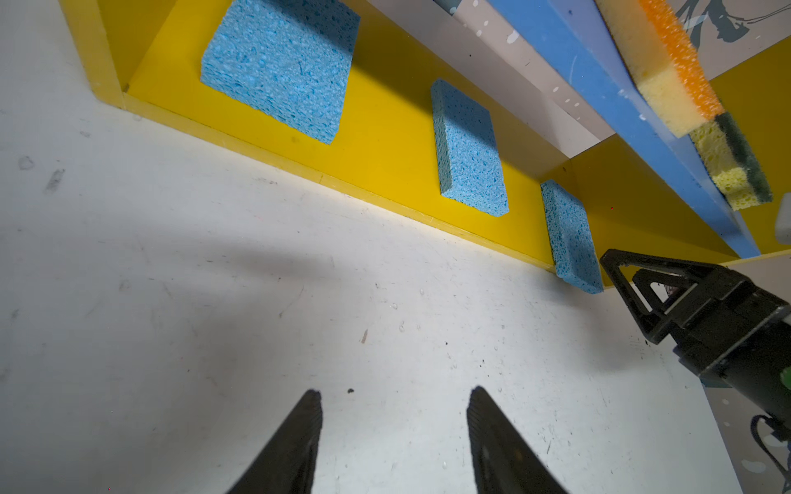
If the end effector wanted to touch the blue sponge at [276, 60], how should it shift along each of its own axes?
a. 7.0 centimetres to the right; 10.3 centimetres down; 13.2 centimetres forward b. 7.0 centimetres to the left; 10.3 centimetres up; 13.2 centimetres forward c. 7.0 centimetres to the right; 10.3 centimetres up; 13.2 centimetres forward d. 7.0 centimetres to the left; 10.3 centimetres down; 13.2 centimetres forward
b.
Is the bottom sponge at [718, 139] to the gripper's left or to its right?
a. left b. right
b.
am i left of the light-blue sponge at [575, 259]
a. No b. Yes
b.
What is the remaining forward travel for the fingers to reach the light-blue sponge at [575, 259]?
a. 10.6 centimetres b. 20.5 centimetres c. 5.5 centimetres
b.
Along the gripper's forward direction, how far do the fingertips have left to the bottom sponge at [718, 139]?
a. 36.3 centimetres b. 17.6 centimetres
b.
